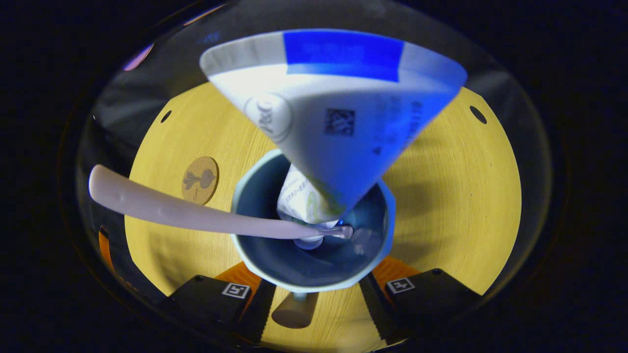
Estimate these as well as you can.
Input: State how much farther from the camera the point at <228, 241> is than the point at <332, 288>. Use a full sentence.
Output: The extra depth of the point at <228, 241> over the point at <332, 288> is 0.113 m.
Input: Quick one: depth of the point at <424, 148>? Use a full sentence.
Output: The camera is separated from the point at <424, 148> by 0.173 m.
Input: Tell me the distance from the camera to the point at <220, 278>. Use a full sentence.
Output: The point at <220, 278> lies at roughly 0.067 m from the camera.
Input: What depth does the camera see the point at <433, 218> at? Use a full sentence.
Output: The distance from the camera to the point at <433, 218> is 0.145 m.
